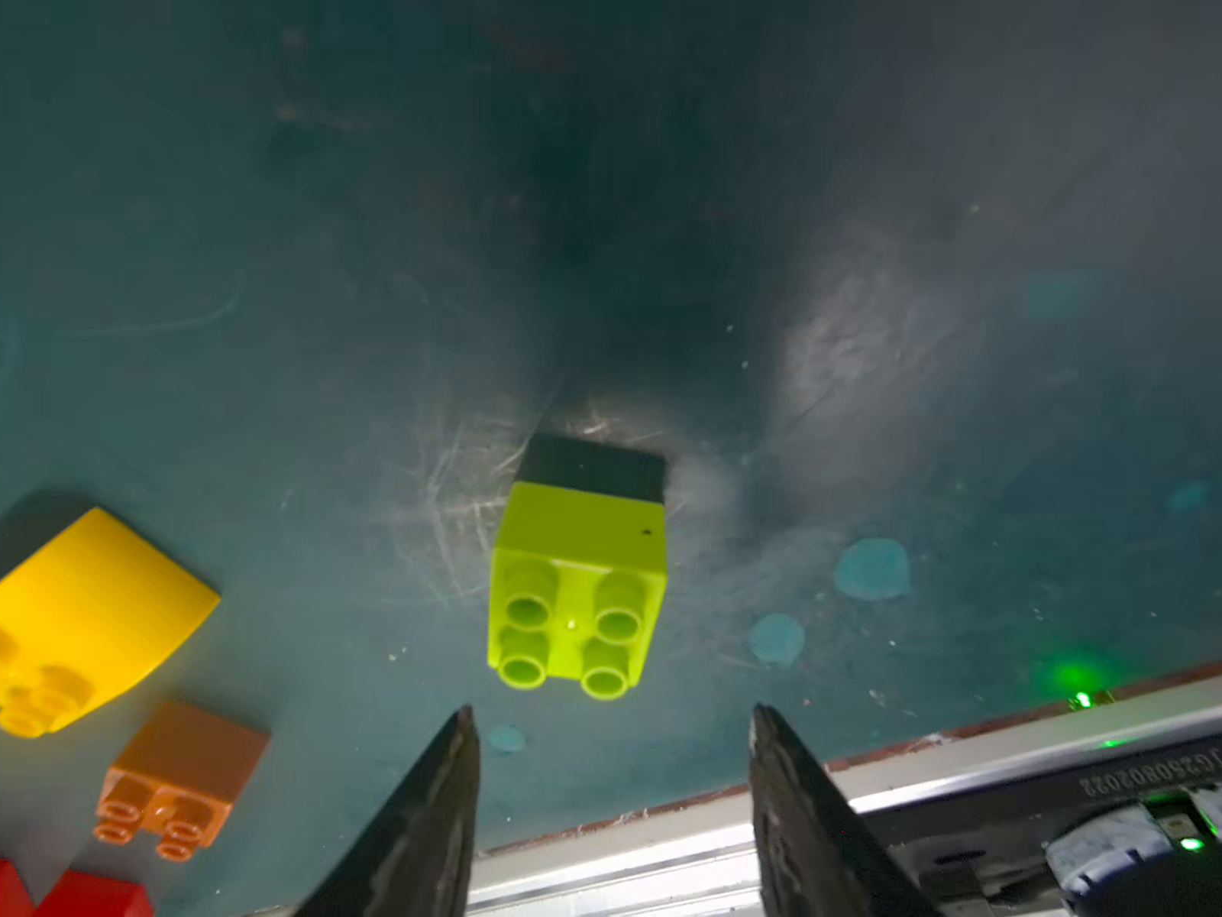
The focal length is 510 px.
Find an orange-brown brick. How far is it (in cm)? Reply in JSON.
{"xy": [179, 775], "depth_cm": 14.5}
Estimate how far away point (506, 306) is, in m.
0.089
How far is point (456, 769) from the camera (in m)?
0.082
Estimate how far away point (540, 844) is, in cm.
19.6
